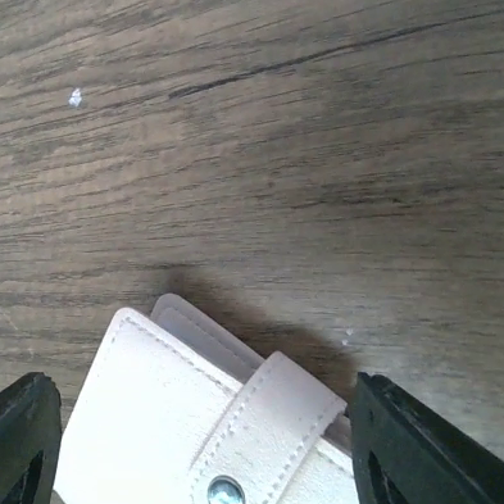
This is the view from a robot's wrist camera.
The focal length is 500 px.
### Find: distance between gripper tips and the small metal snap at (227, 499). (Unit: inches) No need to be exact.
2

